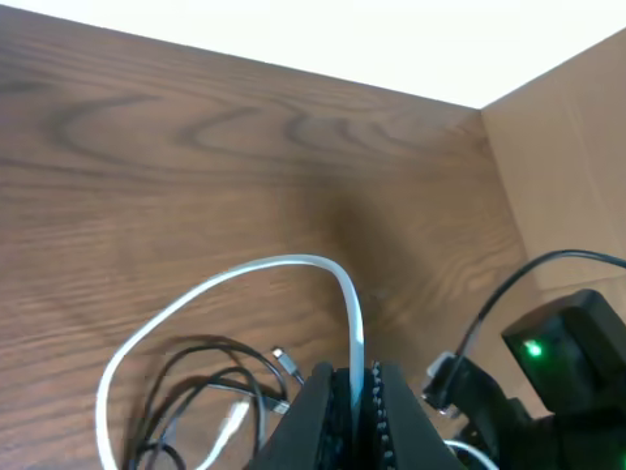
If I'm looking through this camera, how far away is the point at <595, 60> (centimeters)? That's 71 cm.
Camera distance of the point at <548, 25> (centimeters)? 60 cm, roughly.
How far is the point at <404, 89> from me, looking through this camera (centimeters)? It's roughly 70 cm from the lens.
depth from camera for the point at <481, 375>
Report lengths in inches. 13 in.
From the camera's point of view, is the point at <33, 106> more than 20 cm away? Yep.
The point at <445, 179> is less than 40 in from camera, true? Yep.
